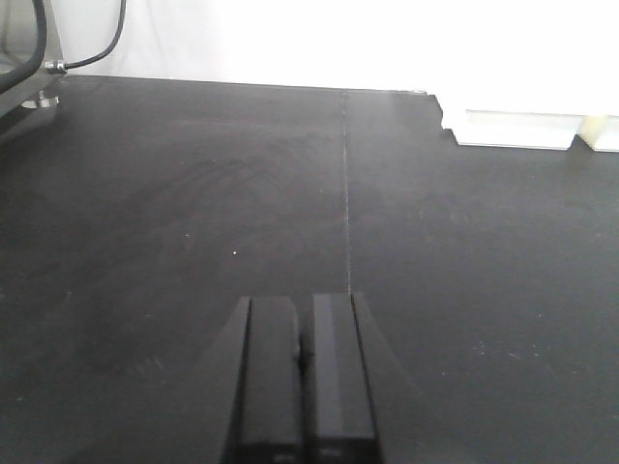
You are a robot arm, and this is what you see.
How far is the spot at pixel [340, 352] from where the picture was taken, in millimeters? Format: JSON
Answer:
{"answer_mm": 90}
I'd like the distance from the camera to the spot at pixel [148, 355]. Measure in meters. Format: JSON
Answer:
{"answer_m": 0.299}
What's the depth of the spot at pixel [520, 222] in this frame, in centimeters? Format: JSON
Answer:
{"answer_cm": 43.8}
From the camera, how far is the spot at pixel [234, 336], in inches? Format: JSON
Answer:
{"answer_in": 3.8}
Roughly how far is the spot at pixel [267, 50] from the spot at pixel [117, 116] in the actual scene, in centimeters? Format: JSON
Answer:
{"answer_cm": 25.8}
